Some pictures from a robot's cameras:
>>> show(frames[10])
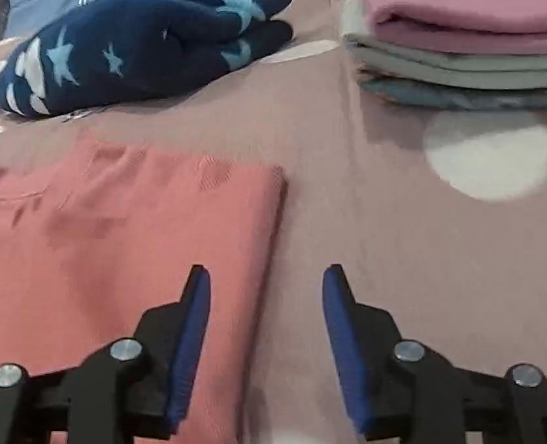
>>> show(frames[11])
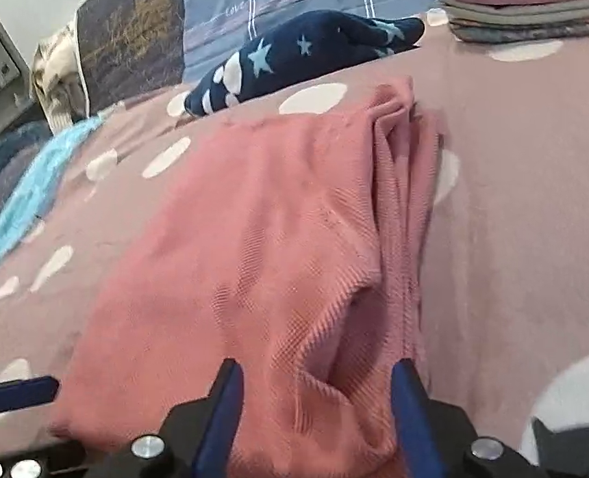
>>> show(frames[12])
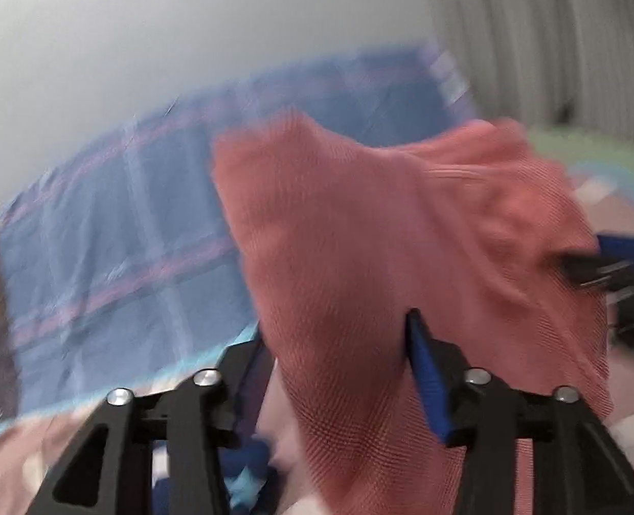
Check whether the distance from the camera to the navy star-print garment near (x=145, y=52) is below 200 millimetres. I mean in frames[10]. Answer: Nope
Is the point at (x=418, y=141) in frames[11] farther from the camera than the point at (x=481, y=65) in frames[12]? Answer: Nope
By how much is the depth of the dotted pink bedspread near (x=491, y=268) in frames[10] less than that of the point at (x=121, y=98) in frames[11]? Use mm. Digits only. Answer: 1109
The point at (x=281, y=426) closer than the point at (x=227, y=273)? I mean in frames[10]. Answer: Yep
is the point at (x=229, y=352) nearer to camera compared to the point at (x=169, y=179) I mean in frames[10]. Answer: Yep
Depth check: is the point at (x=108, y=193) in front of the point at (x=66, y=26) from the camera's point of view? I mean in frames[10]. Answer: Yep
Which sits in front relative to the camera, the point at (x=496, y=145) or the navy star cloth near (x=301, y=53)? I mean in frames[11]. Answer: point at (x=496, y=145)
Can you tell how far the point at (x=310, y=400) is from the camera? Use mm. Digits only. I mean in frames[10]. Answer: 139
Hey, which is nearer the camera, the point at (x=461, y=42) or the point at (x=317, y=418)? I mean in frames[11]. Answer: point at (x=317, y=418)
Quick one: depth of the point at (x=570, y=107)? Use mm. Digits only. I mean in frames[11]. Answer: 202
